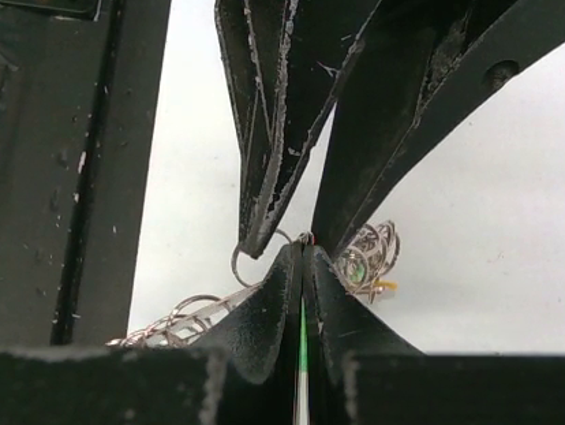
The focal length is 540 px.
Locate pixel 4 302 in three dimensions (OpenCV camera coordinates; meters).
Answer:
(-0.164, 0.053, 0.322)

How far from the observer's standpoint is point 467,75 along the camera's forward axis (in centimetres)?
11.9

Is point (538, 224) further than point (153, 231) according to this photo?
Yes

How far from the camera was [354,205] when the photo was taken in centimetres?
15.4

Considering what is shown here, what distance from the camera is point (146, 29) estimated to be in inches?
15.48

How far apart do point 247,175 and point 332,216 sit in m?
0.030

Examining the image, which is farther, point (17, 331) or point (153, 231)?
point (153, 231)

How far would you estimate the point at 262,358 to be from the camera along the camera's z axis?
0.075 m

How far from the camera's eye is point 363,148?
14.9 centimetres

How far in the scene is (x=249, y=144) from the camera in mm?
150

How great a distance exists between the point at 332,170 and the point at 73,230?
0.764ft

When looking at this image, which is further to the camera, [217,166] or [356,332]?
[217,166]

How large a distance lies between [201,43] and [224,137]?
77 mm

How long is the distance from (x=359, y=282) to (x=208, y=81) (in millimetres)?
179

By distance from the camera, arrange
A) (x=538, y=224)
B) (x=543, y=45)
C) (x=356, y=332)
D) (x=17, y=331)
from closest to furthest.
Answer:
(x=356, y=332) → (x=543, y=45) → (x=17, y=331) → (x=538, y=224)

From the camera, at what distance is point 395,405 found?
3.2 cm

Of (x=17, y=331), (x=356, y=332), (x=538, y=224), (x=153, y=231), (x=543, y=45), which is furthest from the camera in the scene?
(x=538, y=224)

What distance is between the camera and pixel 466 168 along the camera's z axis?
403 mm

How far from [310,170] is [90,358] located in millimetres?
350

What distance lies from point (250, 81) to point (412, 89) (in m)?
0.049

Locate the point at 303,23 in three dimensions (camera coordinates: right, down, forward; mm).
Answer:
(4, -40, 111)

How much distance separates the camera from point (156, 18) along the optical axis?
15.62 inches

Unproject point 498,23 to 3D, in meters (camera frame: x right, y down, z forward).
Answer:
(0.045, -0.039, 0.106)
